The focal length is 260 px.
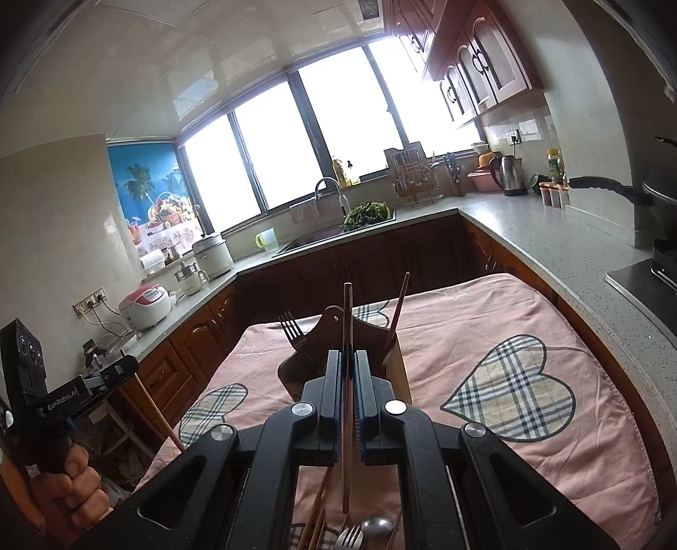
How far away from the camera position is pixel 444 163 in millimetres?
1478

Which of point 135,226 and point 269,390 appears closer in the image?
point 269,390

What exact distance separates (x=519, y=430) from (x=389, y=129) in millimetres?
2099

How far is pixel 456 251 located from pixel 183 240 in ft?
7.206

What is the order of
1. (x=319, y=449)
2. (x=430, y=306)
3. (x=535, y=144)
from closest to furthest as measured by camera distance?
(x=319, y=449) < (x=430, y=306) < (x=535, y=144)

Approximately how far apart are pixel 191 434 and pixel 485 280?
0.762m

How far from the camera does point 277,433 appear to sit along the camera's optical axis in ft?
0.212

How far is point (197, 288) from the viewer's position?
1.539 m

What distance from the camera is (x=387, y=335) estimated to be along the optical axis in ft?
1.002

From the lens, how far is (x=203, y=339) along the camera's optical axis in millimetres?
1259

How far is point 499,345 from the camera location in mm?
386

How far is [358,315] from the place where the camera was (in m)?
0.666

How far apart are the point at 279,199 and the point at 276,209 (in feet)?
0.346

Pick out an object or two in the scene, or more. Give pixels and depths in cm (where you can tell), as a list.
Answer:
- spoon [376,527]
- fork [348,538]
- thinner dark chopstick [348,313]: 13.9 cm
- slanted chopstick [397,311]
- holder [395,375]
- pink cloth [486,322]: 45.6 cm

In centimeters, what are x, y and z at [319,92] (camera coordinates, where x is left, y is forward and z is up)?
(20.6, 170.4, 164.7)

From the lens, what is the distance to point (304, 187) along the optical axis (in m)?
2.084

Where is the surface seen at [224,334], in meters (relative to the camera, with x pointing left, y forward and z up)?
(0.716, 1.428, -0.261)

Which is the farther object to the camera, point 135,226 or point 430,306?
point 135,226
